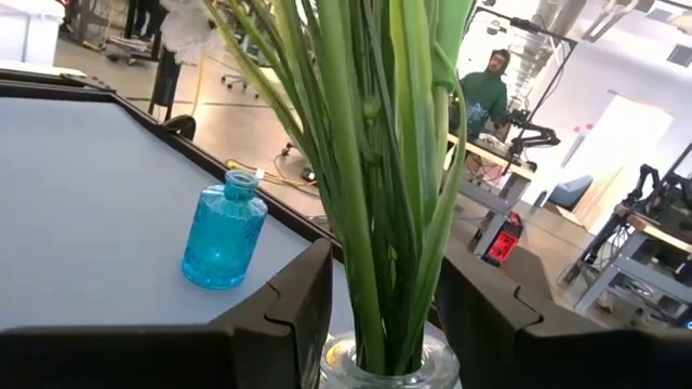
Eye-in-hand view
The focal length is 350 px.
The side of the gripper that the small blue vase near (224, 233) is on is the left.
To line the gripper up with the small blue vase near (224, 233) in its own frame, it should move 126 millimetres to the left and 88 millimetres down.
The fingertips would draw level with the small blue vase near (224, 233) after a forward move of 187 millimetres.
